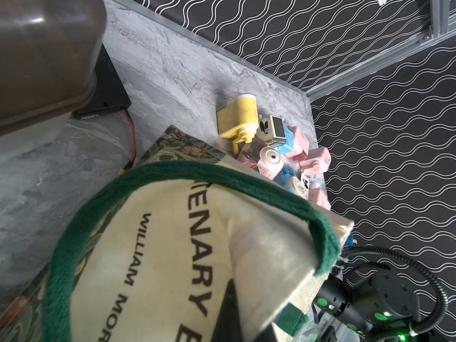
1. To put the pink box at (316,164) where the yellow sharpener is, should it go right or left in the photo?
Left.
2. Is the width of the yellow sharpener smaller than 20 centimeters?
Yes.
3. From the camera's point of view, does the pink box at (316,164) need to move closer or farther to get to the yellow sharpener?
Closer.
